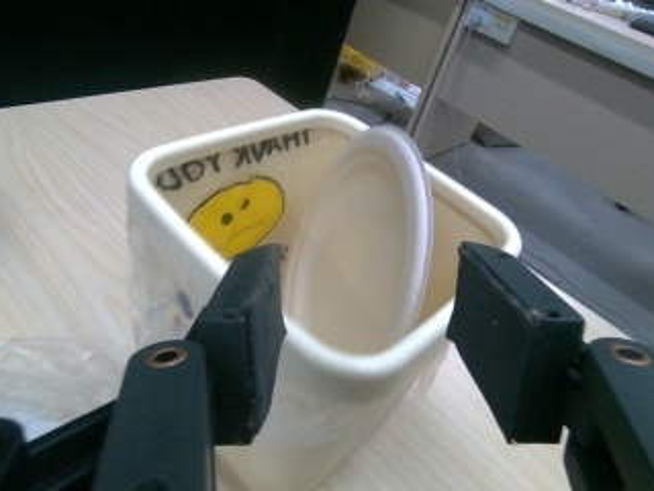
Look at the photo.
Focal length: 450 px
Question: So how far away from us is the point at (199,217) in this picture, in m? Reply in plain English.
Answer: The range from the camera to the point at (199,217) is 0.261 m.

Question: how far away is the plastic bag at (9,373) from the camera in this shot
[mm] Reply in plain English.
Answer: The plastic bag at (9,373) is at a depth of 263 mm.

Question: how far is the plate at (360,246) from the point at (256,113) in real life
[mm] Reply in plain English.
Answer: The Euclidean distance from the point at (256,113) to the plate at (360,246) measures 360 mm.

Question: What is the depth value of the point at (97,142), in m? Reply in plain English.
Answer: The camera is separated from the point at (97,142) by 0.445 m.

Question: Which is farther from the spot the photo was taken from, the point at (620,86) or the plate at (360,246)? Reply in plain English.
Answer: Between the point at (620,86) and the plate at (360,246), the more distant from the lens is the point at (620,86).

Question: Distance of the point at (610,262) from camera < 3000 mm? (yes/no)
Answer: yes

